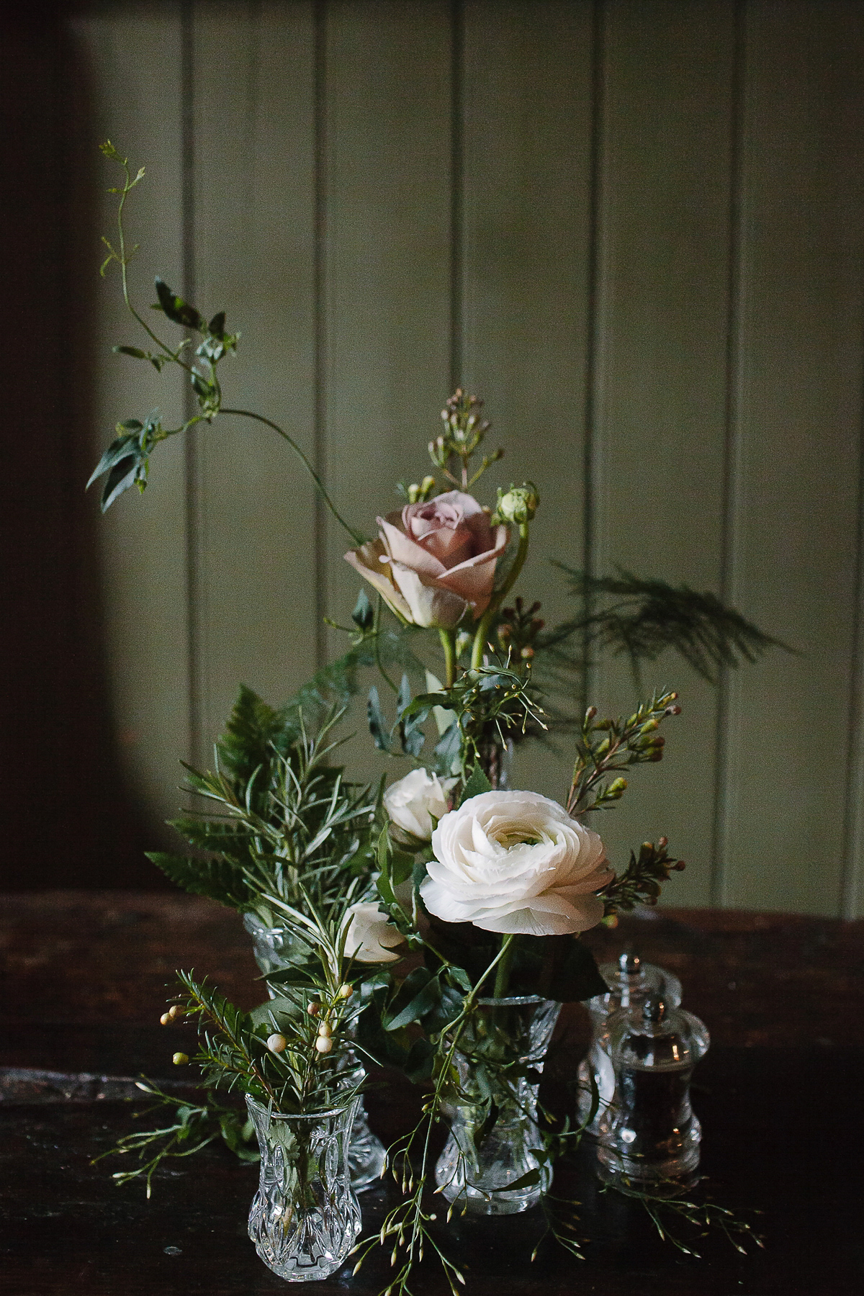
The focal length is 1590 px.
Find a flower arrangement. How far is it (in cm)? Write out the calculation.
Pixel: (411, 852)
Edges: (387, 1287), (457, 393)
Size in pixels = sqrt((457 - 387)^2 + (1287 - 393)^2) = 897 px
Real size ≈ 40.1 cm
Distance from the camera = focal length * real size / size in pixels = 1590 * 40.1 / 897 = 71.1 cm
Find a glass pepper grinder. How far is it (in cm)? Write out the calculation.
Pixel: (651, 1098)
Edges: (646, 1189), (657, 994)
Size in pixels = sqrt((657 - 646)^2 + (1189 - 994)^2) = 195 px
Real size ≈ 9.0 cm
Distance from the camera = focal length * real size / size in pixels = 1590 * 9.0 / 195 = 73.4 cm
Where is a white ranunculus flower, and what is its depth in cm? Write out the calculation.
Pixel: (515, 867)
Edges: (435, 855), (610, 879)
Size in pixels = sqrt((610 - 435)^2 + (879 - 855)^2) = 177 px
Real size ≈ 7.1 cm
Distance from the camera = focal length * real size / size in pixels = 1590 * 7.1 / 177 = 63.8 cm
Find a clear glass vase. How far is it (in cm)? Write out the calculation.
Pixel: (363, 1137)
Edges: (254, 914), (379, 1179)
Size in pixels = sqrt((379 - 254)^2 + (1179 - 914)^2) = 293 px
Real size ≈ 13.7 cm
Distance from the camera = focal length * real size / size in pixels = 1590 * 13.7 / 293 = 74.3 cm
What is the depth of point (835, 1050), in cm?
86.9
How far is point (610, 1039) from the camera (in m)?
0.744
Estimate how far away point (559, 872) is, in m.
0.635
